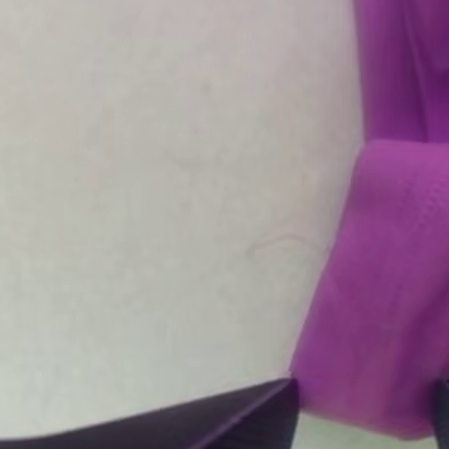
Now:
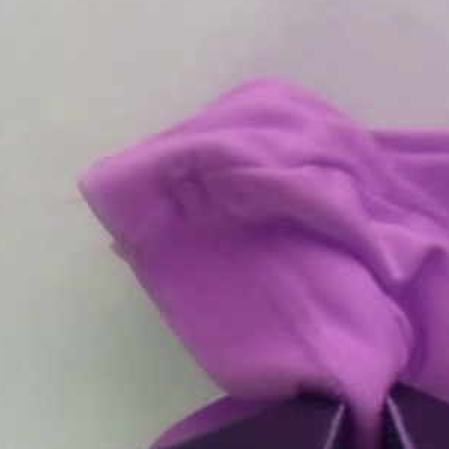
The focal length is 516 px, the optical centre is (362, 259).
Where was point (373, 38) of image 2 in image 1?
out of view
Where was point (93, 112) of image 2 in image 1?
out of view
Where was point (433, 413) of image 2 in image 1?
on the gripper
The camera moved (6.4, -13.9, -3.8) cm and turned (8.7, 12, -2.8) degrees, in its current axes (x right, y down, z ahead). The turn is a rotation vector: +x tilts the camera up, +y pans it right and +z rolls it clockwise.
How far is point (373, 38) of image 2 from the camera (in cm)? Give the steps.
Same point in image 1: out of view, so can't triangulate
Estimated depth: about 18.9 cm
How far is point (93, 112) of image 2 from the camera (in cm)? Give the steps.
Same point in image 1: out of view, so can't triangulate
Estimated depth: about 16.6 cm
